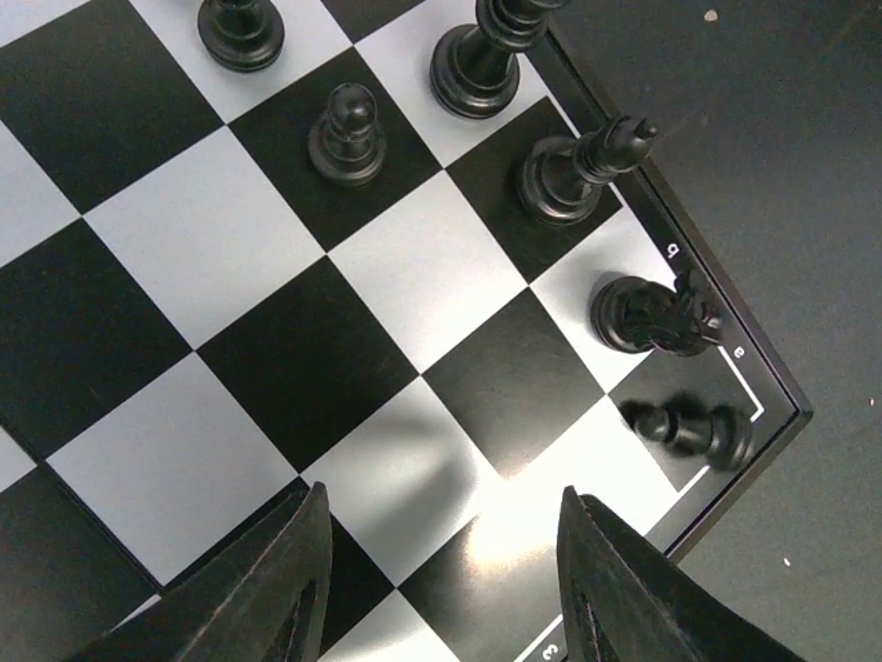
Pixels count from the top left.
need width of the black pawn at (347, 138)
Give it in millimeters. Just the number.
14
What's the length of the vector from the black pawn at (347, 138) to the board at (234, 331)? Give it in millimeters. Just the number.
42
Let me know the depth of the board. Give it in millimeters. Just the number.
105
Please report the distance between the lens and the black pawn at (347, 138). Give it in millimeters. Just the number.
94
